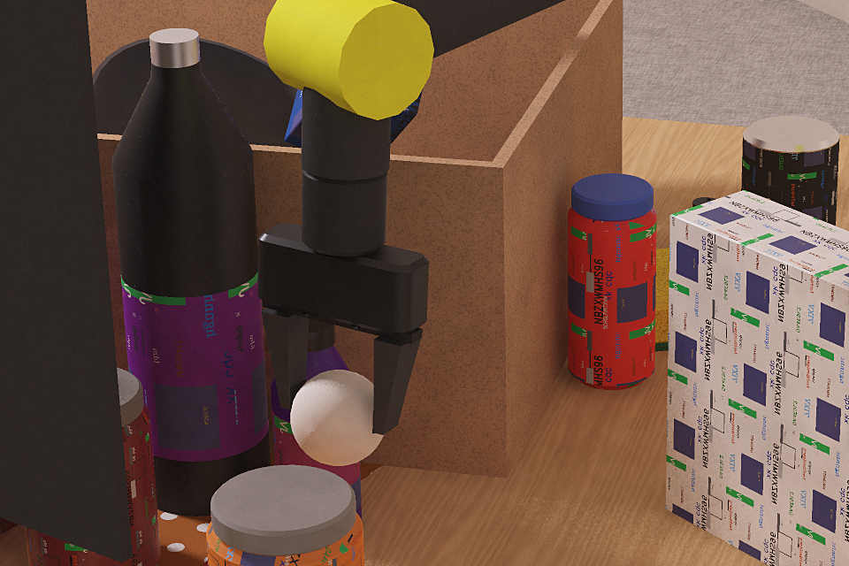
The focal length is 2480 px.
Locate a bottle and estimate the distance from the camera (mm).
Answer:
(191,279), 1537 mm

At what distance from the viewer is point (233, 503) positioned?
1315 millimetres

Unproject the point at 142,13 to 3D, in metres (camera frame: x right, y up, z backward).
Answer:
(-0.229, 0.218, -2.013)

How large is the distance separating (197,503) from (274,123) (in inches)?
13.00

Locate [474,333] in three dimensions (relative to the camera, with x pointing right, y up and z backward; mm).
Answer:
(32, -33, -1605)

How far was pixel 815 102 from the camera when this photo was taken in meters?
4.827

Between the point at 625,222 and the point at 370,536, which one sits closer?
the point at 370,536

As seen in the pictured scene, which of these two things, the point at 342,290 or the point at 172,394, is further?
the point at 172,394

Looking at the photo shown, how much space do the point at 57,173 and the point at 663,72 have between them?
3873mm

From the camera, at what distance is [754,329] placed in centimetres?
147.9

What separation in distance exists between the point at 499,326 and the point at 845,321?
0.266 metres

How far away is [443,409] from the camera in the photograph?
1634mm

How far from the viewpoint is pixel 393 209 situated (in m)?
1.585

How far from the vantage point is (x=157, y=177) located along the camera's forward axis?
1.512 metres

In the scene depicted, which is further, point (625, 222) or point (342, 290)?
point (625, 222)

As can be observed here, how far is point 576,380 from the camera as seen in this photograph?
1774 mm

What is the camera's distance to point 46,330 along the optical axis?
4.141ft

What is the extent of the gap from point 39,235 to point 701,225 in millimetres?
441
